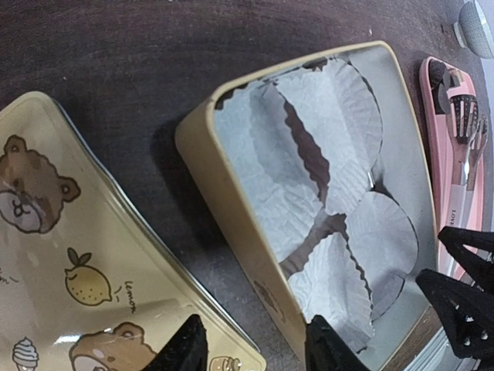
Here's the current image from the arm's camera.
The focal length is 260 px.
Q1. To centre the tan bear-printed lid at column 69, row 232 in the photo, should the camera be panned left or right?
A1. Left.

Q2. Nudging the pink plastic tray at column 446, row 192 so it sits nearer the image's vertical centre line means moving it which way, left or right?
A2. Left.

